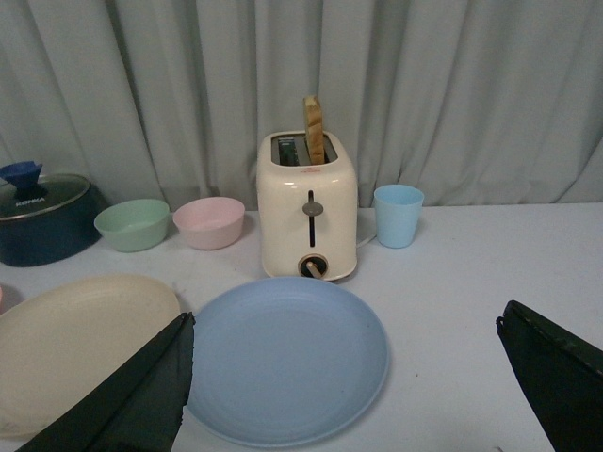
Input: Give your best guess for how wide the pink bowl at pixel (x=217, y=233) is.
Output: Approx. 11.0 cm.
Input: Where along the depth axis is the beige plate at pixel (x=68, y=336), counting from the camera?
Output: Approx. 44.4 cm.
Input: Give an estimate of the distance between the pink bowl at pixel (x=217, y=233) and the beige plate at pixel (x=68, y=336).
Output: Approx. 23.9 cm.
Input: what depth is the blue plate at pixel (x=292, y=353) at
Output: Approx. 41.5 cm.
